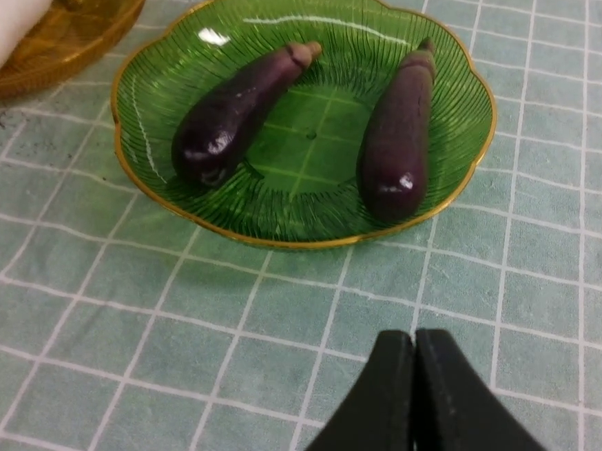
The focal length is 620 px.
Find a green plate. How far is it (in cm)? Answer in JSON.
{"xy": [286, 205], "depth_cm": 40.4}
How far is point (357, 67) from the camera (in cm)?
49.1
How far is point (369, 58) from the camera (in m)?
0.493
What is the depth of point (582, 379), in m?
0.346
